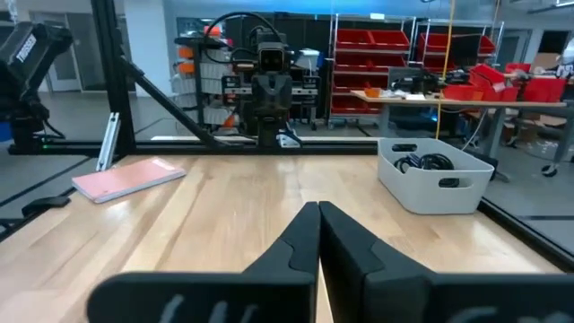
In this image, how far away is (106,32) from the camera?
2.035ft

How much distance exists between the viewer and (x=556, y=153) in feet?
10.031

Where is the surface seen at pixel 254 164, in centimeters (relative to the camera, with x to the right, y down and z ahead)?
(-7.9, 0.4, 66.8)

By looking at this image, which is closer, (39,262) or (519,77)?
(39,262)

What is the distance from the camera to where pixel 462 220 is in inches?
17.85

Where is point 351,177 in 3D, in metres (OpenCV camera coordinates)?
(0.131, 0.030, 0.608)

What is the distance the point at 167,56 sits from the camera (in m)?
4.786

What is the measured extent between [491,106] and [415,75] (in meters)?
0.667

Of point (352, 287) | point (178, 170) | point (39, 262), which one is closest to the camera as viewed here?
point (352, 287)

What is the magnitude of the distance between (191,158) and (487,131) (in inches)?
134.58

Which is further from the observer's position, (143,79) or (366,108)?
(366,108)

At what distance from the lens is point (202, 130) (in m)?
0.709

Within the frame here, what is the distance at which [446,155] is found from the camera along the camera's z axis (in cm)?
56.7

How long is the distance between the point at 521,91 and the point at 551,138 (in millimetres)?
1704

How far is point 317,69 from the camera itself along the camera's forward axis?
398.3 cm

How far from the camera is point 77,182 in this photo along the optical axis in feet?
1.738

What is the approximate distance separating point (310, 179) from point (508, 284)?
0.559 metres

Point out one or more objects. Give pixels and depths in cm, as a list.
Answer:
- bin (466, 188): 44.6 cm
